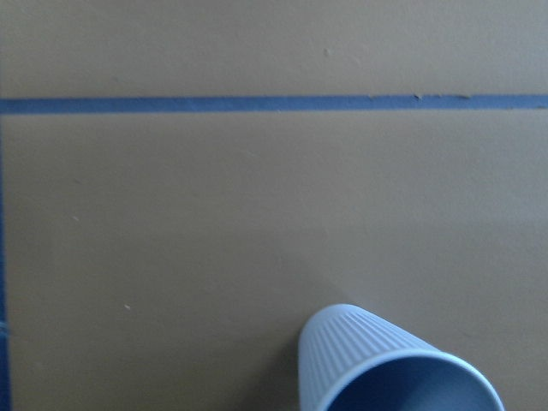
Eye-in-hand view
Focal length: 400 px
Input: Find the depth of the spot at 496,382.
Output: around 27.0 centimeters
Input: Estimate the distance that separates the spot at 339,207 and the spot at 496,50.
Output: around 14.9 centimeters
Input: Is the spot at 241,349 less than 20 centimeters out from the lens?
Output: nope
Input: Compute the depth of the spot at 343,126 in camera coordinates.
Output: around 25.7 centimeters
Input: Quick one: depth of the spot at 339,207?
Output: around 25.9 centimeters
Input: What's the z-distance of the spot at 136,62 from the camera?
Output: around 24.5 centimeters
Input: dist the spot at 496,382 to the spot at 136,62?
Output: around 31.6 centimeters
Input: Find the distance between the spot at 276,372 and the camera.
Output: around 25.8 centimeters
